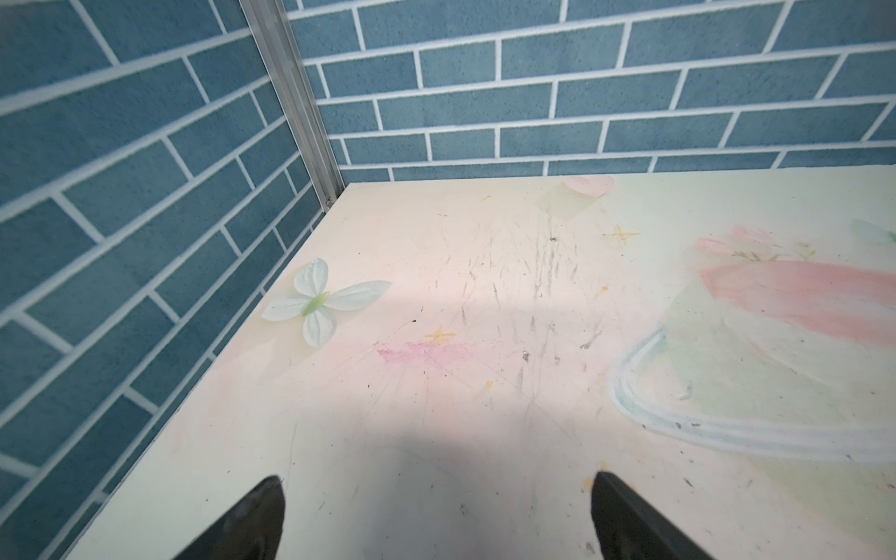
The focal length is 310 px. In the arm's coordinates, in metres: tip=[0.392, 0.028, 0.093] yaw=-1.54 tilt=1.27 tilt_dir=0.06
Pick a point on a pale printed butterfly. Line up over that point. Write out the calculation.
Pale printed butterfly: pixel (320, 302)
Going straight down, the gripper lands at: (452, 552)
Error right in the picture ≈ -0.115 m
Error up in the picture ≈ 0.183 m
Picture right, in the arm's axes = (cos(yaw), sin(yaw)) = (cos(-1.54), sin(-1.54)) = (0.031, -1.000)
Picture up, in the arm's axes = (-sin(yaw), cos(yaw)) = (1.000, 0.031)
Move = error right × picture right + error up × picture up = -0.115 × (0.031, -1.000) + 0.183 × (1.000, 0.031) = (0.179, 0.121) m
Goal = tip + move = (0.392, 0.028) + (0.179, 0.121) = (0.571, 0.149) m
Length of the move = √(0.179² + 0.121²) = 0.216 m
Already lined up (within 0.02 m)? 0.216 ≥ 0.02, so no
